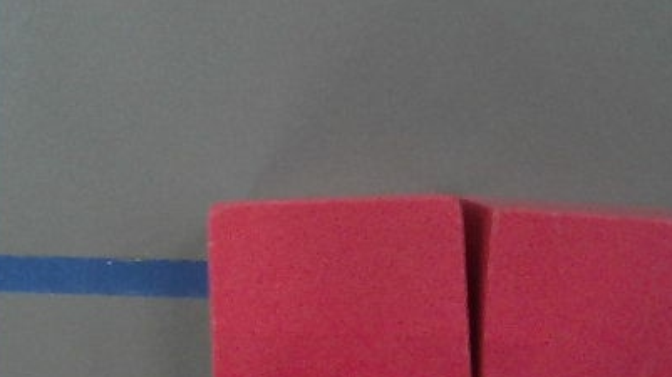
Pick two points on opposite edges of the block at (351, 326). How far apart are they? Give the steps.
Real size ≈ 5.0 cm
Edge pixels: (213, 331), (467, 322)
Apparent size = √((467 - 213)² + (331 - 322)²) = 254 px
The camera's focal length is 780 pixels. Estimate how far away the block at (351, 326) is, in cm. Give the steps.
Distance from the camera = focal length × real size / apparent size = 780 × 5.0 / 254 = 15.4 cm
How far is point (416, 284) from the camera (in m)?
0.152
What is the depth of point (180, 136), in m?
0.208
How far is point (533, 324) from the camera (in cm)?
14.9
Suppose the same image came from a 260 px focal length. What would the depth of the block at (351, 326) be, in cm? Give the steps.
Distance from the camera = focal length × real size / apparent size = 260 × 5.0 / 254 = 5.1 cm
